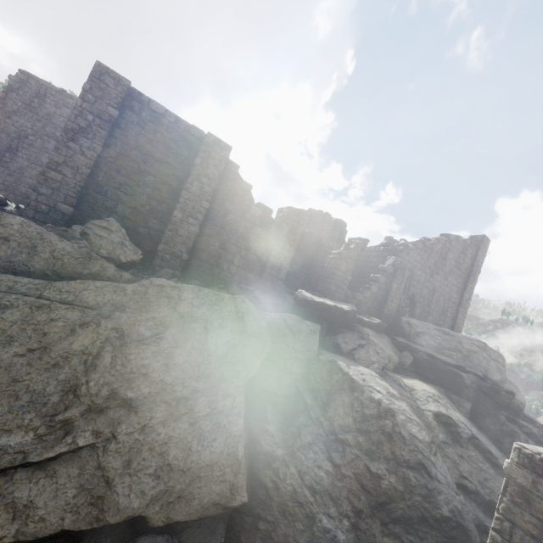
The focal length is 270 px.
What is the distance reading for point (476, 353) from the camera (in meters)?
17.3

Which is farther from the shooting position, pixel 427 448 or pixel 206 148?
pixel 206 148

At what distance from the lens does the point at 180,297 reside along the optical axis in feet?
28.7

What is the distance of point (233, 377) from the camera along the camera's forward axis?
27.2ft

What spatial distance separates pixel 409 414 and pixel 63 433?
9.29 metres

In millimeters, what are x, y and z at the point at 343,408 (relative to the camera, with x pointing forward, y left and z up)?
(8523, -2251, -4302)

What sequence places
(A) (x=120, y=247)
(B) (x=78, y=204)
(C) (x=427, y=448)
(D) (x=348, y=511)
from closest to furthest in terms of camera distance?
(D) (x=348, y=511) < (C) (x=427, y=448) < (A) (x=120, y=247) < (B) (x=78, y=204)

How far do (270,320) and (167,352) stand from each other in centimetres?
396

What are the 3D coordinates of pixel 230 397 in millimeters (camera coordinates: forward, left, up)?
(7953, 1205, -3691)

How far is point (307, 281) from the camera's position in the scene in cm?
2253

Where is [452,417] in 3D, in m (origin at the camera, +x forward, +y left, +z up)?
(10.22, -6.82, -5.51)

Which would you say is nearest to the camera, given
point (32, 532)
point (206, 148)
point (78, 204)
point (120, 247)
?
point (32, 532)

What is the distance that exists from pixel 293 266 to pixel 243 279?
7.62 metres

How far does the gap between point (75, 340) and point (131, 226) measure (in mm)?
6067

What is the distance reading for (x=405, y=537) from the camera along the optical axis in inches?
261

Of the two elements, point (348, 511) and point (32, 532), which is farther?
point (348, 511)

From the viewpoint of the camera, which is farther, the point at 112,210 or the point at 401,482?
the point at 112,210

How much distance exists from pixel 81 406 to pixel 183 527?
160 inches

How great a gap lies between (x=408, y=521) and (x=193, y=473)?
17.8 feet

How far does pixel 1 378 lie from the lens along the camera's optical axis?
6.30 metres

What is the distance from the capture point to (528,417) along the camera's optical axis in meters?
16.7

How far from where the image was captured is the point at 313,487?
279 inches

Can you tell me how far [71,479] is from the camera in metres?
6.00
